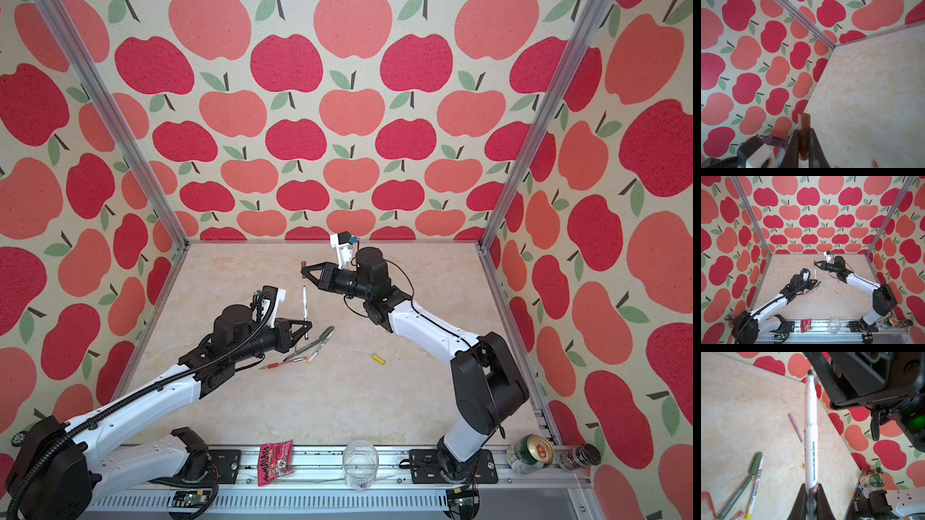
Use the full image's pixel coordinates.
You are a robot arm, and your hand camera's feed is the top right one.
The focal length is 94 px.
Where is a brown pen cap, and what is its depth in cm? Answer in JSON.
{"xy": [803, 128], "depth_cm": 8.8}
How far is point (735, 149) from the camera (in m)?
0.593
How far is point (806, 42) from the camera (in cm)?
67.3
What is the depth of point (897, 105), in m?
0.261
